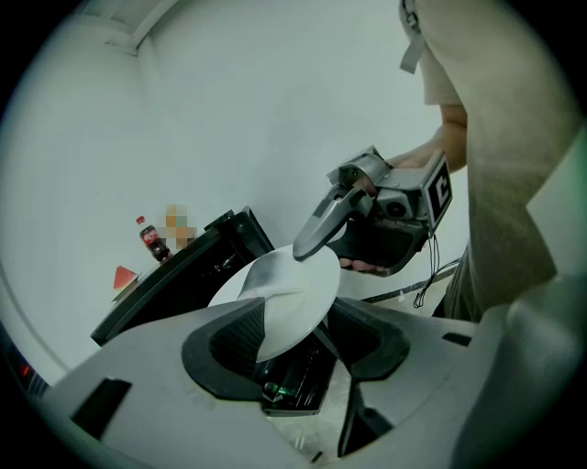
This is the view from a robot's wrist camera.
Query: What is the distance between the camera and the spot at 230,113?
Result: I'd estimate 0.488 meters.
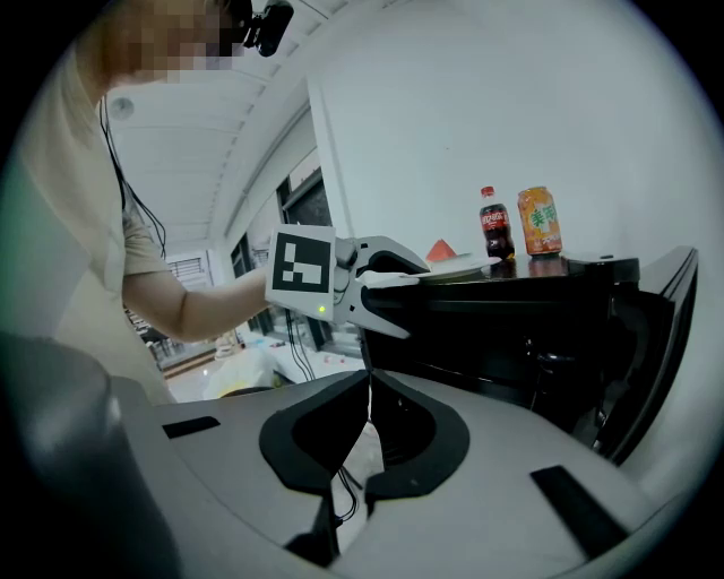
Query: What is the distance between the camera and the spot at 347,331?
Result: I'd estimate 1.509 meters.
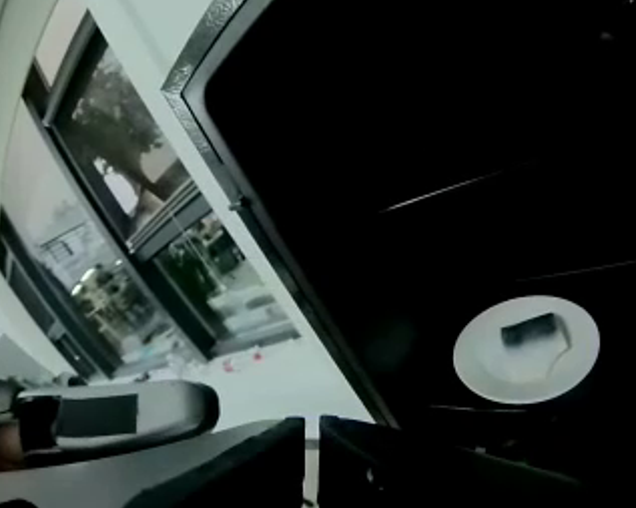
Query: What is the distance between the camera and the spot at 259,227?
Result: I'd estimate 0.227 meters.
